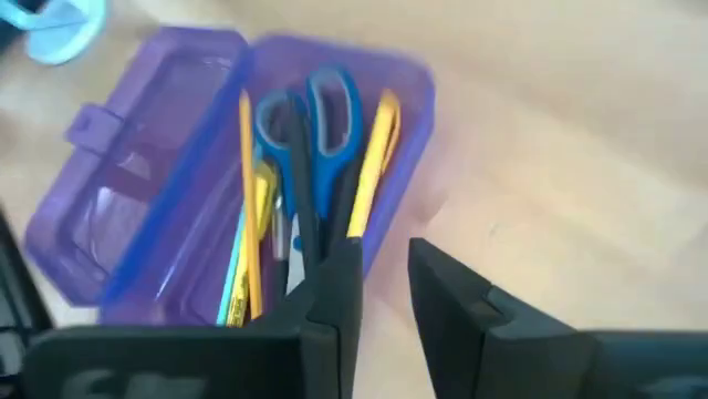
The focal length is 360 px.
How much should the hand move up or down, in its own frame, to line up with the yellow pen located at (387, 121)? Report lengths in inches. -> up: 1 in
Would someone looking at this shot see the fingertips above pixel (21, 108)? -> nope
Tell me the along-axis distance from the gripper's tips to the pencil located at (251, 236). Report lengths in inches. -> about 4 in
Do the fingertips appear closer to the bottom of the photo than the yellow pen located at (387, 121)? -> yep
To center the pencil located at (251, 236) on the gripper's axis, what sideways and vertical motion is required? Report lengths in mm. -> left: 71 mm / down: 40 mm
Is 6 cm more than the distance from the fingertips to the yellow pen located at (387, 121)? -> nope
